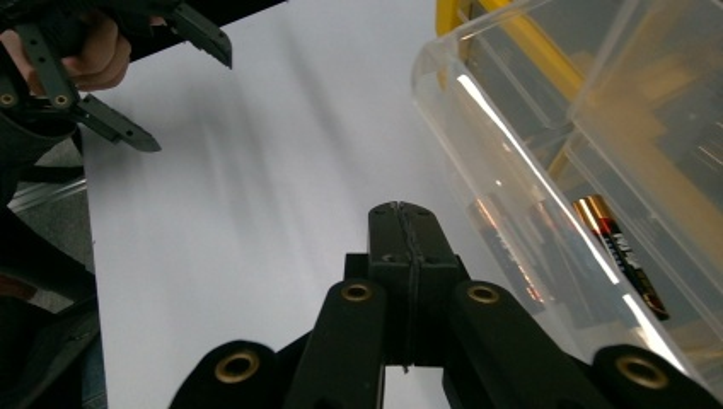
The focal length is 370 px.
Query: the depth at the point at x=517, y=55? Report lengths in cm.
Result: Somewhere near 21.5 cm.
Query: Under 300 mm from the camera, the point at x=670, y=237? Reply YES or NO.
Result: YES.
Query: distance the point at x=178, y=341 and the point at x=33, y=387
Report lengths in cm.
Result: It comes to 17.2 cm.
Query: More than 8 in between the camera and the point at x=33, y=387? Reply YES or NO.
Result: YES.
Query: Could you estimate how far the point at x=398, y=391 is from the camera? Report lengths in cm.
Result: It's roughly 24.3 cm from the lens.
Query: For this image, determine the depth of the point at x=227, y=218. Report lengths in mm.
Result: Roughly 316 mm from the viewpoint.
